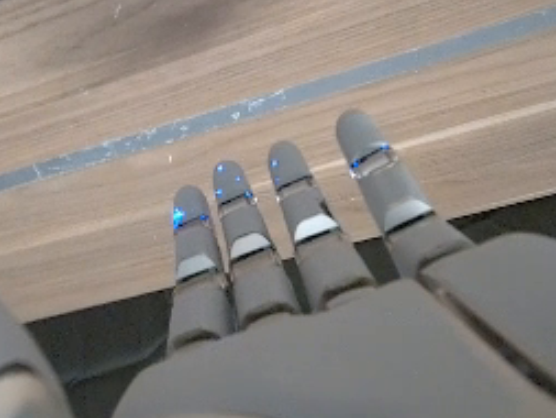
Q1. Is the spot at pixel (251, 53) nearer the camera than the spot at pixel (51, 298), or is it the reverse?
A1. The spot at pixel (251, 53)

Q2. Work out how far the spot at pixel (414, 64) is from the camera's viewpoint. Answer in inches.
A2. 13.2 inches

Q3. What's the camera depth reading for the spot at pixel (157, 355)? Answer in inches.
A3. 20.7 inches

Q4. In this picture, how far from the camera is the spot at pixel (357, 56)? Answer in inches.
A4. 12.4 inches

Q5. How far is the spot at pixel (67, 289) from where the picture was taken? Answer in inches.
A5. 19.8 inches

Q6. From where this photo was taken, how far away is the spot at pixel (469, 12)? Answer in inches.
A6. 12.2 inches

Q7. What's the 3D distance the spot at pixel (414, 64) to the spot at pixel (157, 355)? Answer in inches.
A7. 14.7 inches

